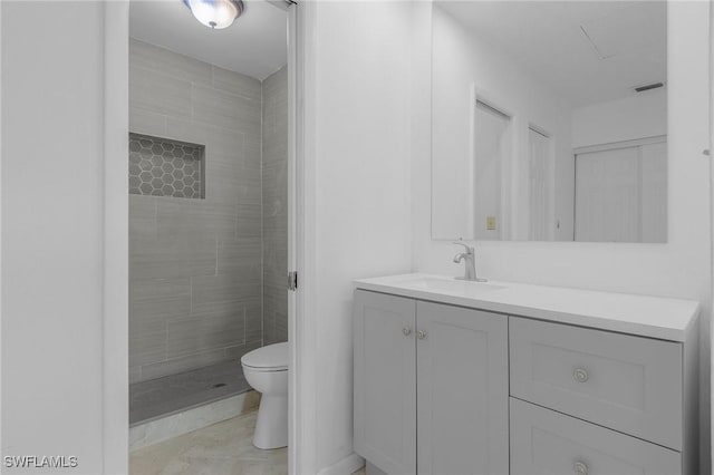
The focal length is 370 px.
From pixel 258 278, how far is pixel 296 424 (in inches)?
70.0

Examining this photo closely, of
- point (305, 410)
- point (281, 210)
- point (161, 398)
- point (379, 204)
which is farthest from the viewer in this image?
point (281, 210)

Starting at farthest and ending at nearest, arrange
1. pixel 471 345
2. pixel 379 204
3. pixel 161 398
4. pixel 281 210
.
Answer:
pixel 281 210 → pixel 161 398 → pixel 379 204 → pixel 471 345

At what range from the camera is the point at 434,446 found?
1287 mm

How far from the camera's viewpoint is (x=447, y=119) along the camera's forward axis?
182 cm

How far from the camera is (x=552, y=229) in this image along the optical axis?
1.50m

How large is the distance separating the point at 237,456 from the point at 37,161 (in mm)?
1554

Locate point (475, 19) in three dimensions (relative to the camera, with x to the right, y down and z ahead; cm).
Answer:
(57, -104, 175)

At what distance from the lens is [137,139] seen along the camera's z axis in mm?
2607

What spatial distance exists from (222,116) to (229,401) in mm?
2095

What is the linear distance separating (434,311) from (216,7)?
6.82ft

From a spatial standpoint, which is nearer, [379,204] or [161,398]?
[379,204]

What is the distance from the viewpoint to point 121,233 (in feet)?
3.40

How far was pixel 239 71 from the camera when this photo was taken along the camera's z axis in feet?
9.80

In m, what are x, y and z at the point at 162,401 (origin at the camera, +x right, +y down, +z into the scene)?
(-1.15, 0.97, 2.15)

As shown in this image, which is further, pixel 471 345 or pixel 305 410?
pixel 305 410

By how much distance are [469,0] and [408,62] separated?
387 millimetres

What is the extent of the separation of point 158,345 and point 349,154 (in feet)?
6.63

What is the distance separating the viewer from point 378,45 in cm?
178

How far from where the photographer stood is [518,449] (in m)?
1.08

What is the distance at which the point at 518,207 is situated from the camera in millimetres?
1608

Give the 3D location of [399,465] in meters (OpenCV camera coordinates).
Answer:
(0.16, 0.86, 1.38)

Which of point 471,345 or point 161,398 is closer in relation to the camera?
point 471,345
